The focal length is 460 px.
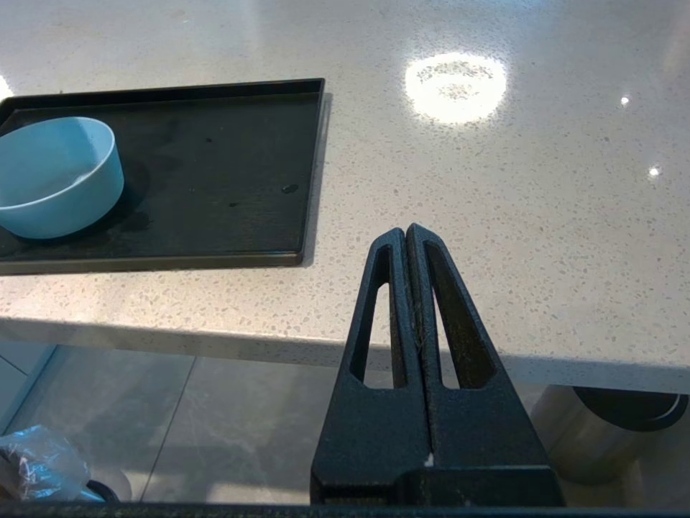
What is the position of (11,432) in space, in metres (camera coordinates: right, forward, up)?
(-0.787, 1.124, -0.409)

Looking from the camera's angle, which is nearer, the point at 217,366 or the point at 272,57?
the point at 272,57

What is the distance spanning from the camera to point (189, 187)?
0.404 m

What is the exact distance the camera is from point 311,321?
306 mm

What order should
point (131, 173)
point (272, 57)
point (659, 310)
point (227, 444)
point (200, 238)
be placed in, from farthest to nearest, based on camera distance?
1. point (227, 444)
2. point (272, 57)
3. point (131, 173)
4. point (200, 238)
5. point (659, 310)

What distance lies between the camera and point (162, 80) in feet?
1.759

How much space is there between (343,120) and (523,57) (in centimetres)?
21.8

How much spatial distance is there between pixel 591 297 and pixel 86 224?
15.24 inches

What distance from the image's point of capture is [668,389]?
27.7 cm

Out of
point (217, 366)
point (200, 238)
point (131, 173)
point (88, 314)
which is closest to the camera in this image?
point (88, 314)

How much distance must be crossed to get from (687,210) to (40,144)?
21.23 inches

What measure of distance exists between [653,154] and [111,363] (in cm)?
126.3

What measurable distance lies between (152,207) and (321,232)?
0.486ft

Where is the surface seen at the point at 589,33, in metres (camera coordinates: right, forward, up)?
(0.280, 0.514, 0.259)

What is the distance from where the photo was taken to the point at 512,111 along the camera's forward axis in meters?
0.433

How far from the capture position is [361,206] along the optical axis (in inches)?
14.57

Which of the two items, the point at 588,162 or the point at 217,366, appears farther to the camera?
the point at 217,366

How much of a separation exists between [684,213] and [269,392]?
97.4cm

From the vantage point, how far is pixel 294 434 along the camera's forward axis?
1.057 meters

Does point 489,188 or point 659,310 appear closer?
point 659,310

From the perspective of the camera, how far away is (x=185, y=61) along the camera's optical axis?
0.562 meters

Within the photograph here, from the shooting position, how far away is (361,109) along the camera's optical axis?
1.505 feet

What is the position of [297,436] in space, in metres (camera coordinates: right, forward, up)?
(-0.106, 1.054, -0.404)
